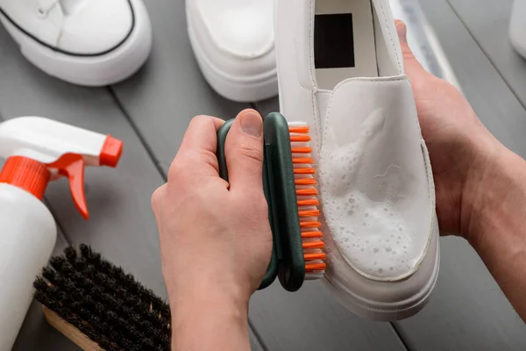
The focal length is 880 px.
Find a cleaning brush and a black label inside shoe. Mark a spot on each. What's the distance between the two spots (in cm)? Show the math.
Cleaning brush: pixel (287, 200), depth ~ 64.1 cm
Black label inside shoe: pixel (333, 41), depth ~ 77.2 cm
Difference across the image ~ 14.3 cm
Depth difference = 77.2 - 64.1 = 13.1 cm
Distance = sqrt(difference across the image**2 + depth difference**2) = sqrt(14.3**2 + 13.1**2) = 19.4 cm
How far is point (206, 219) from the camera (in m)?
0.622
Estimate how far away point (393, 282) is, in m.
0.676
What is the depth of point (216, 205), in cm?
62.2
